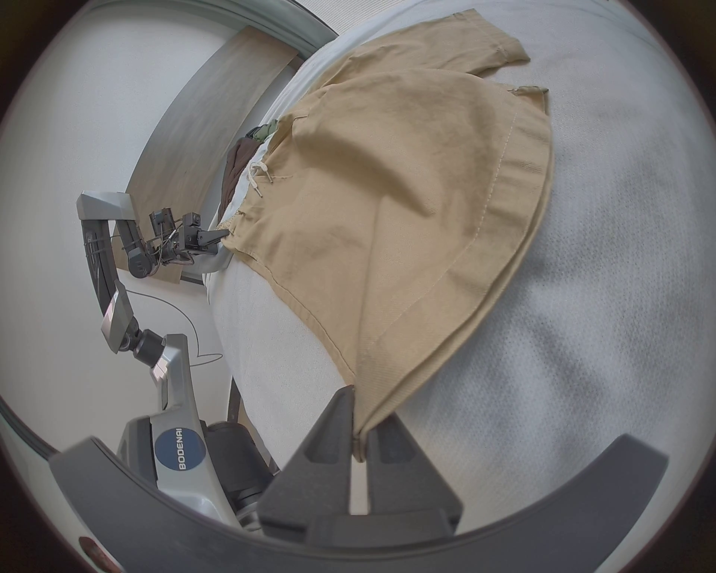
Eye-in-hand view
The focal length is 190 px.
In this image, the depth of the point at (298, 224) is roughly 0.181 m.
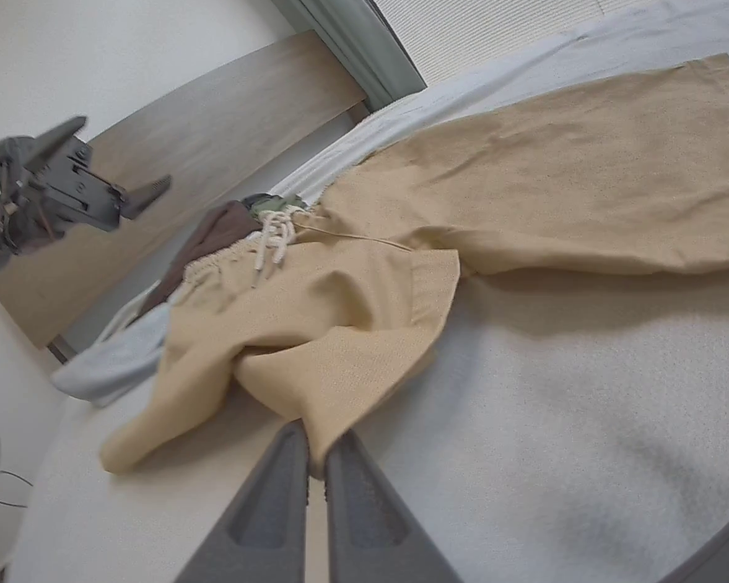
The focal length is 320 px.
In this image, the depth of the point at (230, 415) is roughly 0.184 m.
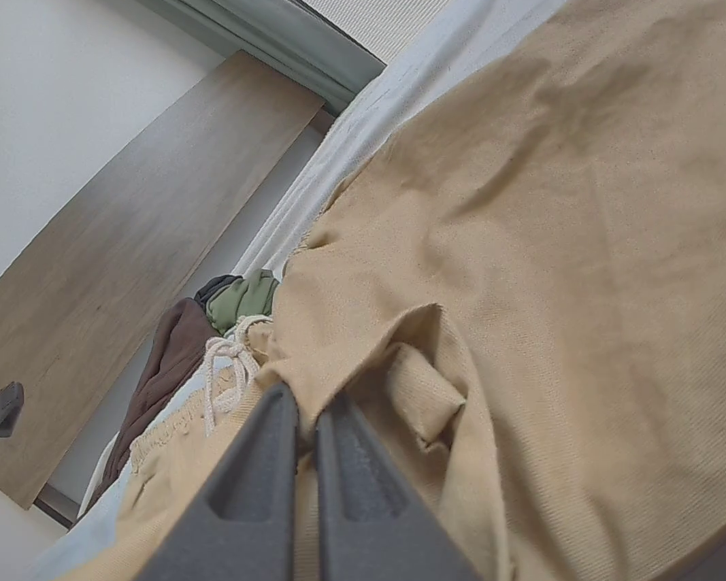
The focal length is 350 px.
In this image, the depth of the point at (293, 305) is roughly 0.167 m.
